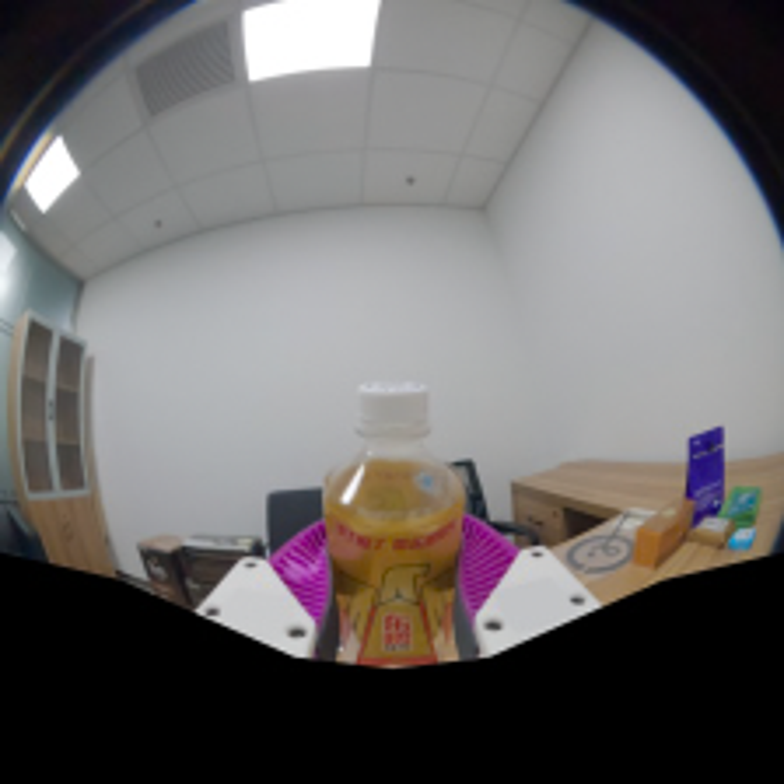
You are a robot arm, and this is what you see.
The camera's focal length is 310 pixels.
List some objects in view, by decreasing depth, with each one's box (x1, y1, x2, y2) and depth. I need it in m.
- black office chair: [452, 458, 539, 546]; 1.196 m
- wooden cabinet: [511, 476, 616, 546]; 0.925 m

